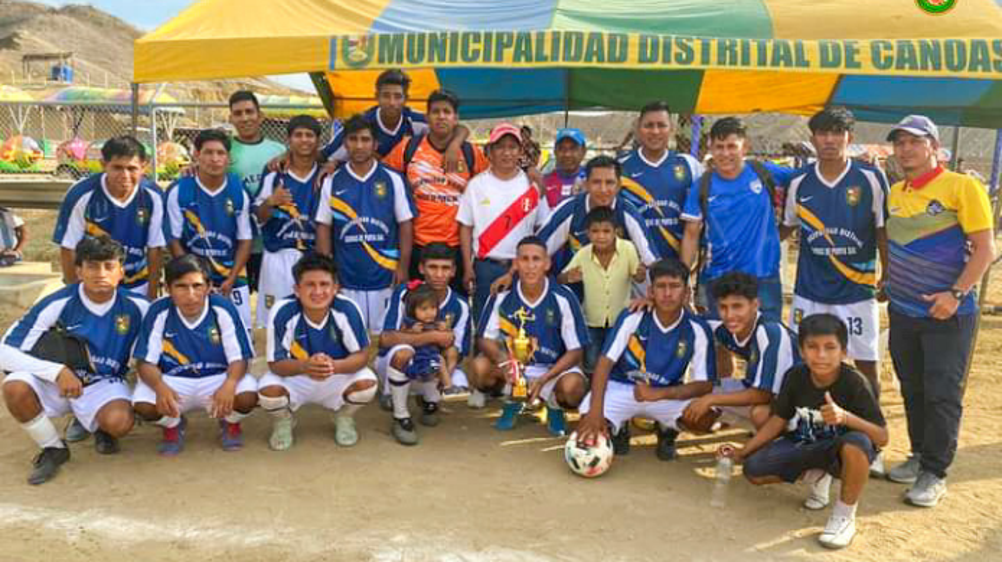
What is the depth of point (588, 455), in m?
3.990
